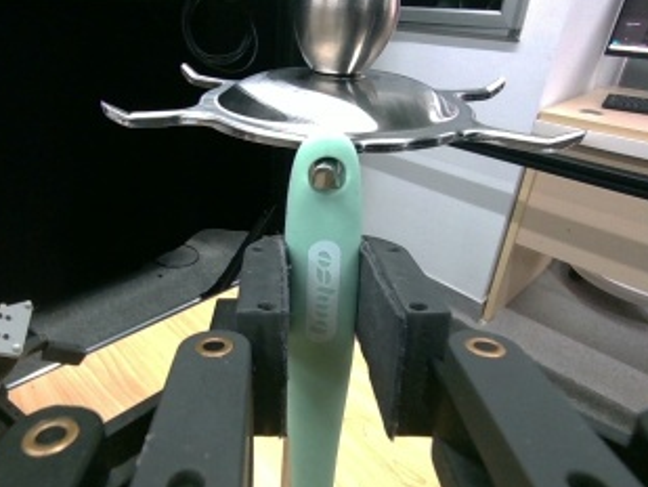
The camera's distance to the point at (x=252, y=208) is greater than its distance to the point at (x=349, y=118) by 1.95 m.
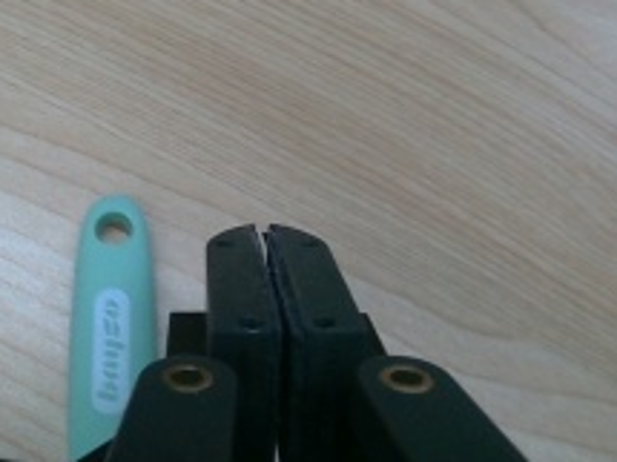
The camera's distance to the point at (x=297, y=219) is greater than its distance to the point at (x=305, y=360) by 0.07 m.
